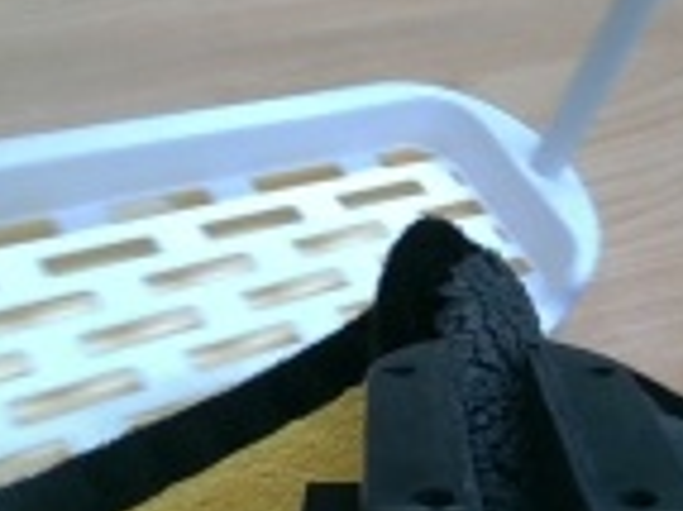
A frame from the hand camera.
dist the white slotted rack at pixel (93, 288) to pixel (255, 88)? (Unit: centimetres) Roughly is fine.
Approx. 9cm
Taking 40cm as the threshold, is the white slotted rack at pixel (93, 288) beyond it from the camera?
No
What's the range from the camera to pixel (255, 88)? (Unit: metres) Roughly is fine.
Approx. 0.26m
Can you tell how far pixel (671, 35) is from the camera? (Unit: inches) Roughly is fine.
Approx. 13in
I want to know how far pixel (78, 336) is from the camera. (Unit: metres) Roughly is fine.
Approx. 0.18m
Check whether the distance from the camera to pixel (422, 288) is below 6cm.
No
